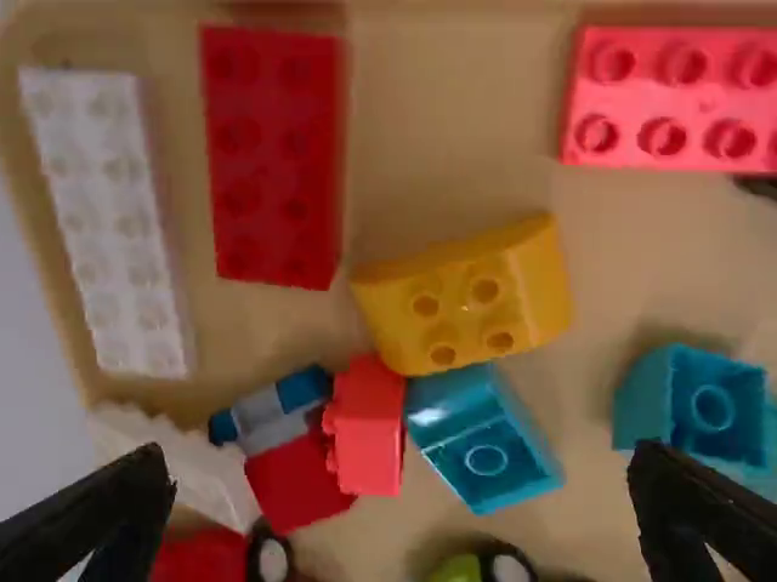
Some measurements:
With the tray near [449, 98] and the turquoise block near [468, 393] compared, the object at the smaller distance from the fingertips is the turquoise block.
Relative to the curved yellow block near [474, 297], the gripper is on the left.
Relative to the gripper, the small red block near [367, 438] is on the left.
